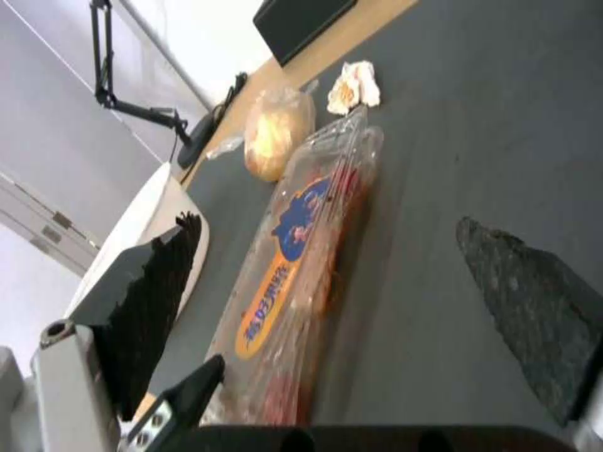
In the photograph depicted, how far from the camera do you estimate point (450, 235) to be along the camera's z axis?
193mm

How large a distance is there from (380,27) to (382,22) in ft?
0.04

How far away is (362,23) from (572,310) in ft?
1.57

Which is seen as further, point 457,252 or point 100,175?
point 100,175

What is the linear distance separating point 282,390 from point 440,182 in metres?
0.15

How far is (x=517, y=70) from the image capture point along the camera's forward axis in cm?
22.0

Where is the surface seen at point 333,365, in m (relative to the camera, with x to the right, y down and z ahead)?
(0.021, 0.070, 0.204)

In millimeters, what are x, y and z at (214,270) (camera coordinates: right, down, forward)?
(-107, 41, 377)

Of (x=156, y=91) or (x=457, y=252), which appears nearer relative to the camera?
(x=457, y=252)

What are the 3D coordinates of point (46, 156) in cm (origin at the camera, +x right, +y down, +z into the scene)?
(-80.1, -16.4, 96.3)

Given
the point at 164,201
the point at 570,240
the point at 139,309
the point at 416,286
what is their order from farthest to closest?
1. the point at 164,201
2. the point at 416,286
3. the point at 570,240
4. the point at 139,309

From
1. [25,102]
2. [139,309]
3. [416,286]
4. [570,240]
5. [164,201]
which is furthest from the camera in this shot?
[25,102]

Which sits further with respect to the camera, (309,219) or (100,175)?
(100,175)

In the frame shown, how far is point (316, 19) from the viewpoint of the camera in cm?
59.5

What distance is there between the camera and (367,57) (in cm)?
39.8

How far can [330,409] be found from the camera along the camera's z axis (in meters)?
0.19

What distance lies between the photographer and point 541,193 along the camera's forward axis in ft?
0.55

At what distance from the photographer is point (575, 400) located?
72 mm

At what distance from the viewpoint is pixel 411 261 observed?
0.20 meters

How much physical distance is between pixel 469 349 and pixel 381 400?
5.1 centimetres

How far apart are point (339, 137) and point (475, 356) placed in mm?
166

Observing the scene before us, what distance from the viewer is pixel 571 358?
0.07m

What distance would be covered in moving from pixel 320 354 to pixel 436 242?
96mm
